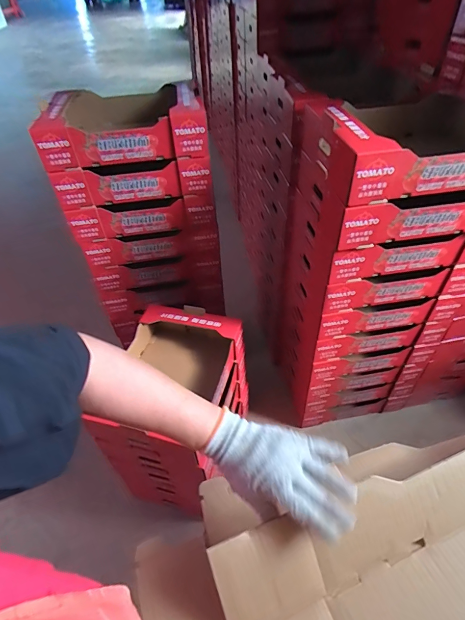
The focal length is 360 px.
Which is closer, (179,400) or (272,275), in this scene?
(179,400)

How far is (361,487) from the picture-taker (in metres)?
0.388

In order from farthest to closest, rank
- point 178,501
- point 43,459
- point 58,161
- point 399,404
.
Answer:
point 399,404
point 178,501
point 58,161
point 43,459

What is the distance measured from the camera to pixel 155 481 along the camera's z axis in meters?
1.028

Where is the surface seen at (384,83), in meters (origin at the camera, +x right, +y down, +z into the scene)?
(0.460, -0.686, 1.092)

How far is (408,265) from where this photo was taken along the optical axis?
2.755 feet

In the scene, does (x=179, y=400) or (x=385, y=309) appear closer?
(x=179, y=400)

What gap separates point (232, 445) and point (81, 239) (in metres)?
0.818

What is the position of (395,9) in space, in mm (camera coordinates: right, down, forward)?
(528, -974, 1166)

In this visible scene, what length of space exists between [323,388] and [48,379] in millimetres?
1021

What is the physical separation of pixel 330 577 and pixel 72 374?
336 mm

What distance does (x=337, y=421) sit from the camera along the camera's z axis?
4.458 ft

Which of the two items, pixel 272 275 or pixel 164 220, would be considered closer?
pixel 164 220

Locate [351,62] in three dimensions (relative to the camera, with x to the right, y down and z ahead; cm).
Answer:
(50.5, -104.9, 152.4)

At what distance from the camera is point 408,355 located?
1116 millimetres

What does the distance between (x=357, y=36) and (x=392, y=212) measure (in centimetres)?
117.9

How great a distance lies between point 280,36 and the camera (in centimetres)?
114.0

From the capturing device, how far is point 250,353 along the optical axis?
162.8cm

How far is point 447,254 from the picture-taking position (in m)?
0.832

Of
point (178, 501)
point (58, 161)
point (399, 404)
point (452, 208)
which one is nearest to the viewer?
point (452, 208)

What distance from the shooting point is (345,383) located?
117.9 centimetres

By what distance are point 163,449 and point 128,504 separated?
1.534 ft

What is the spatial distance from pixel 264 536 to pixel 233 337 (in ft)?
2.180
